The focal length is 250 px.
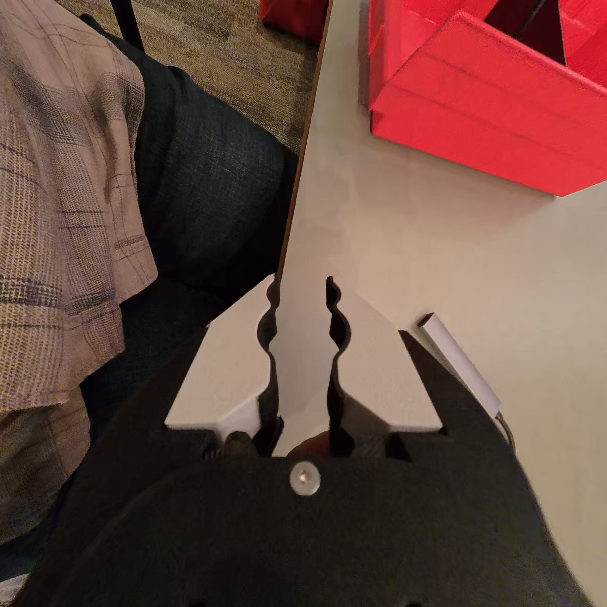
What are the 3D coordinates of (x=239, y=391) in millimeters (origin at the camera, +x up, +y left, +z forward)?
(-24, 18, 71)

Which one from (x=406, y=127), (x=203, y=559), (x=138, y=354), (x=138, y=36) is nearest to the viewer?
(x=203, y=559)

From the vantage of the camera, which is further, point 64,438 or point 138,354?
point 138,354

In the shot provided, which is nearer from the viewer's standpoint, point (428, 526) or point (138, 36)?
point (428, 526)

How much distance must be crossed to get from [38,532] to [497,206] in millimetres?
488

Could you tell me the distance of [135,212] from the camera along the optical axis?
0.188 m

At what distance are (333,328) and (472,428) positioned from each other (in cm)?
5.8

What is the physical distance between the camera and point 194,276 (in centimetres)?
26.0

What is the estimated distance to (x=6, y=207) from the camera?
0.315 feet

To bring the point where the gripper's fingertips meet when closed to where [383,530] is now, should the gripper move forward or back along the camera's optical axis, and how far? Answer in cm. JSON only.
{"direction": "back", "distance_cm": 10.9}

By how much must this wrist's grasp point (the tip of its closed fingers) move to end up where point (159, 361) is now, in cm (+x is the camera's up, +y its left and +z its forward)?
(-6.3, 11.9, 5.6)

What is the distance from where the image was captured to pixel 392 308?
22.9 cm

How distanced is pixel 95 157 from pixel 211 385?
0.183m

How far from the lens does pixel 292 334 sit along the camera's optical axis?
0.200m

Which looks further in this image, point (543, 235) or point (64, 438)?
point (543, 235)

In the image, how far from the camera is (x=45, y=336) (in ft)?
0.324

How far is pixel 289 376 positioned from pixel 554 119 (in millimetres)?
299

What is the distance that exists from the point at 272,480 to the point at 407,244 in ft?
0.789

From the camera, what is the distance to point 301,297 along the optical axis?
8.14 inches

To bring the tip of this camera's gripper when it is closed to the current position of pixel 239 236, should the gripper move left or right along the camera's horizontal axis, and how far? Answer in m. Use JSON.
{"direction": "left", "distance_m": 0.064}

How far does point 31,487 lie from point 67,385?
9.9 centimetres

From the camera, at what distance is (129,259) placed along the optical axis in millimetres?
184

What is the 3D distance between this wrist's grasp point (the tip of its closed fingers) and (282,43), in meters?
1.427

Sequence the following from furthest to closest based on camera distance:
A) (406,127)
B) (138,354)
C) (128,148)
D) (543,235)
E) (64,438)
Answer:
(543,235), (406,127), (138,354), (128,148), (64,438)

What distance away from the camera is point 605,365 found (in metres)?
0.292

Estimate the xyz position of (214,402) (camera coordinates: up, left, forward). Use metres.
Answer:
(-0.026, 0.024, 0.068)

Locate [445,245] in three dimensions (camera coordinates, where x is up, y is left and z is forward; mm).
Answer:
(58, -143, 257)
